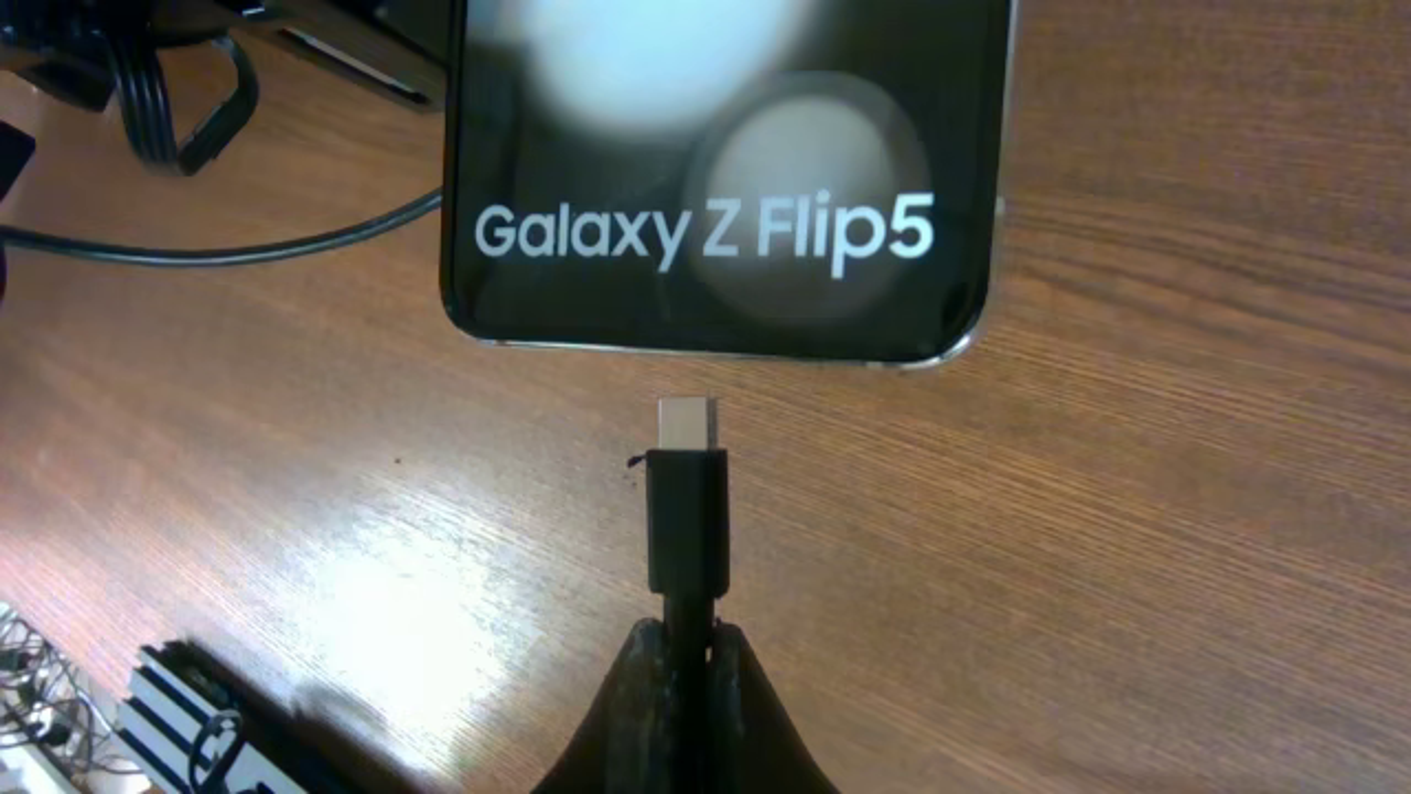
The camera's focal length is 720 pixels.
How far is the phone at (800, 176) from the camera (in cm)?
9.2
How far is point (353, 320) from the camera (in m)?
0.415
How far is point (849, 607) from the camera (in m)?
0.282
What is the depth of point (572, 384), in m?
0.348
